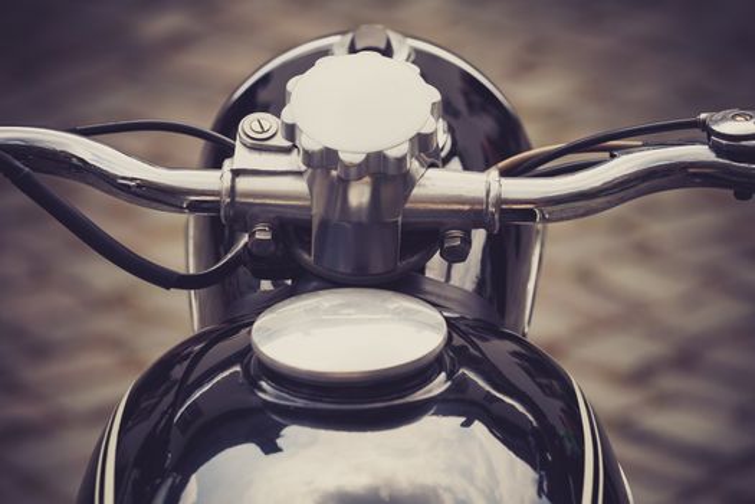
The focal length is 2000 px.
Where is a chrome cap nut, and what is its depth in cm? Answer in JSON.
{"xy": [361, 115], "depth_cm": 86.2}
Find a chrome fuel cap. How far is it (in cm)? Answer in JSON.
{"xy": [348, 336], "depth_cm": 83.3}
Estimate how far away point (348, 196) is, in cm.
86.5
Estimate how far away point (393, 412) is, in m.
0.823
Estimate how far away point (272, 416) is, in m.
0.825
